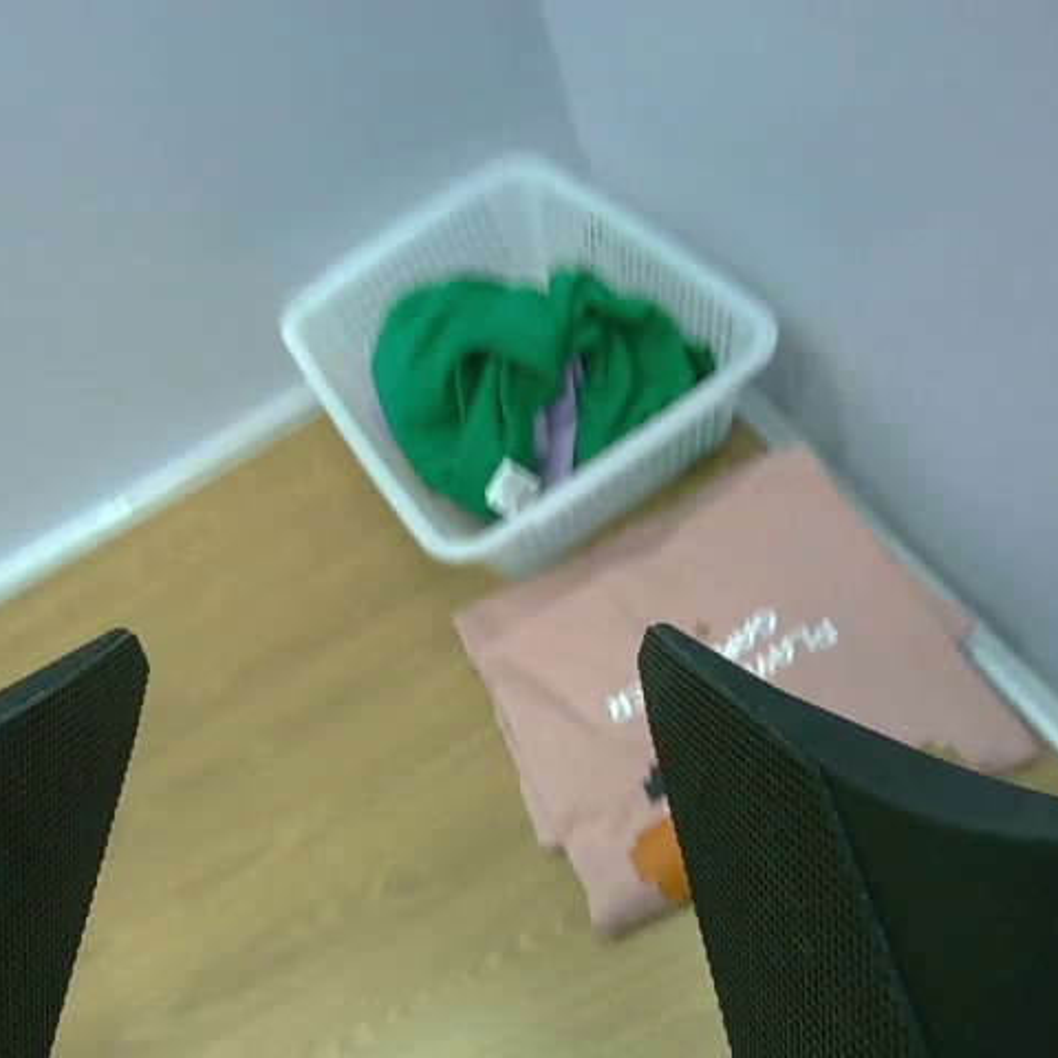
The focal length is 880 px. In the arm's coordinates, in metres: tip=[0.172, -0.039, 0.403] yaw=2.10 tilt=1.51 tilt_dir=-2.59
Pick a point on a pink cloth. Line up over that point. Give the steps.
Pink cloth: pixel (763, 567)
Where the gripper would land: (691, 994)
Error right in the picture ≈ 0.089 m
Error up in the picture ≈ 0.231 m
Picture right, in the arm's axes = (cos(yaw), sin(yaw)) = (cos(2.10), sin(2.10)) = (-0.505, 0.863)
Picture up, in the arm's axes = (-sin(yaw), cos(yaw)) = (-0.863, -0.505)
Move = error right · picture right + error up · picture up = 0.089 · (-0.505, 0.863) + 0.231 · (-0.863, -0.505) = (-0.244, -0.040) m
New position = tip + move = (0.172, -0.039) + (-0.244, -0.040) = (-0.072, -0.079) m
Distance to move = √((-0.244)² + (-0.040)²) = 0.247 m
Lined up before the move (within 0.02 m)? 0.247 ≥ 0.02, so no
